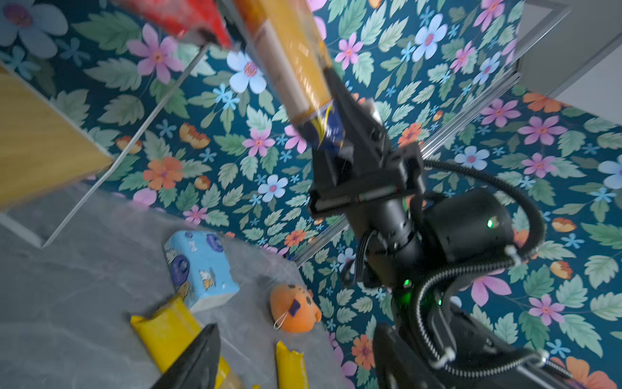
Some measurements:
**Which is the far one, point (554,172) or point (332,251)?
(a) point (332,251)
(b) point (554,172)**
a

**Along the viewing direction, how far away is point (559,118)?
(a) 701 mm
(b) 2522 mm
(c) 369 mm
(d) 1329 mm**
a

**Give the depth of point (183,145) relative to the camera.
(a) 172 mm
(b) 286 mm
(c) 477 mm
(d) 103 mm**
c

